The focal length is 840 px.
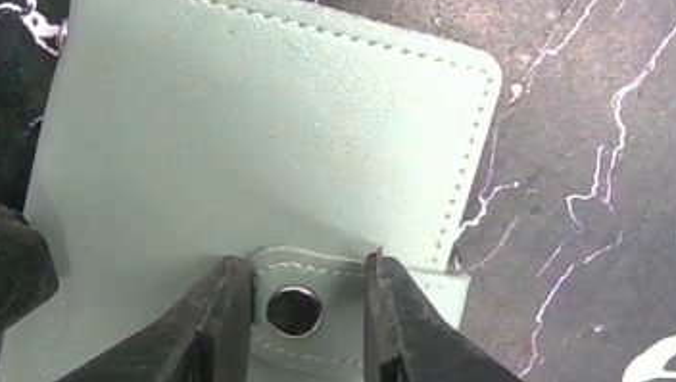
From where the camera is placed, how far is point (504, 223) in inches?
6.51

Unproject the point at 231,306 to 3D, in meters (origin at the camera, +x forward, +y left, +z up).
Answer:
(0.120, 0.015, -0.016)

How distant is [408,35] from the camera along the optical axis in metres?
0.153

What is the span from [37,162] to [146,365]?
0.250 ft

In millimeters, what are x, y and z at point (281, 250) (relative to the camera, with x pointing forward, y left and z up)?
(155, 10, -11)

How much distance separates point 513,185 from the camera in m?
0.164

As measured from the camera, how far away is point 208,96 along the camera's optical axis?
15.0 cm

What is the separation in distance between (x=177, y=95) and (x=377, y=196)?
4.1 centimetres

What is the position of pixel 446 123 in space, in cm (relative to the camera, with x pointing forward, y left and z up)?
(15.4, -2.0, 1.3)

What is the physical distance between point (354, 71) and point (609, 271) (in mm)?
67

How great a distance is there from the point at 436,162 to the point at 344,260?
0.99 inches

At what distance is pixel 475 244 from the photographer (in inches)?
6.53

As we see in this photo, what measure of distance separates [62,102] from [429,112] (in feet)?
0.220

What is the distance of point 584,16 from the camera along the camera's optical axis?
0.514ft

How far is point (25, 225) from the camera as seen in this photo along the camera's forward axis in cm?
14.2

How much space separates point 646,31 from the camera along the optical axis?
158 mm

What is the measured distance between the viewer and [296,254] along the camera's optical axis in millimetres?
156

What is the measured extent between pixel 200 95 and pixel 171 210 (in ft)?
0.072
